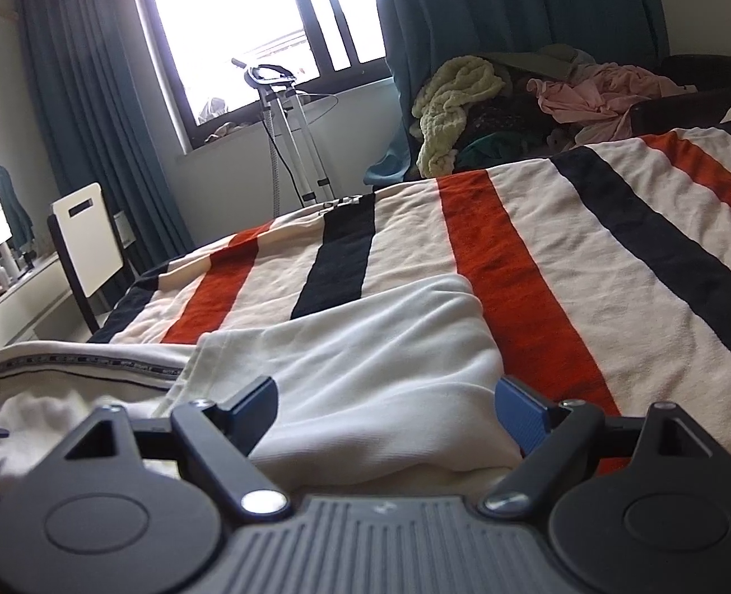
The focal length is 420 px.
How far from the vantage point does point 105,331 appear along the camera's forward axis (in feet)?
2.006

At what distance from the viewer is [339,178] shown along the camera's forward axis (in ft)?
6.032

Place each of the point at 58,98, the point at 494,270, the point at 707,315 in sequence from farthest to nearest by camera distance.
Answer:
the point at 58,98
the point at 494,270
the point at 707,315

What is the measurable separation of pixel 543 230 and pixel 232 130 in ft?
5.732

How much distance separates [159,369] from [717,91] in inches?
64.72

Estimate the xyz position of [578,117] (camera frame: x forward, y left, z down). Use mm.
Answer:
(1176, -712, -600)

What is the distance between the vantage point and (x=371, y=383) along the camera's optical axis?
287 millimetres

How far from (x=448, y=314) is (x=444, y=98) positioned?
4.322 feet

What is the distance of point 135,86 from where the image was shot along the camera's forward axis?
165.1 centimetres

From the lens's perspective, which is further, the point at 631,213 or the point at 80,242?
the point at 80,242

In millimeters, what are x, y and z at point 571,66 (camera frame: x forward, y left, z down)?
(1278, -778, -880)

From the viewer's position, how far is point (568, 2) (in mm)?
1389

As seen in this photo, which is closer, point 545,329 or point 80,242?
point 545,329

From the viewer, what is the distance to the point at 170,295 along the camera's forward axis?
685 millimetres

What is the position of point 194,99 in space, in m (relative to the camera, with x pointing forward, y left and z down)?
(1.839, 0.889, -1.000)

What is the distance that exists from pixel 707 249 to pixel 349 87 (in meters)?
1.776

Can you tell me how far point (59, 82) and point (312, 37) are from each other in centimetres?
139.5

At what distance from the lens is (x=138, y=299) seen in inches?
27.47

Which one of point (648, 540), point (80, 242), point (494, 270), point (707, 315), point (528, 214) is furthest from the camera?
point (80, 242)

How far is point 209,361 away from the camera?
1.259 feet

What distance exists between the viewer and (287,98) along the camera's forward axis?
163.5 centimetres

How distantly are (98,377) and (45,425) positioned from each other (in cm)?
9.2

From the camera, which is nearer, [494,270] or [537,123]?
[494,270]
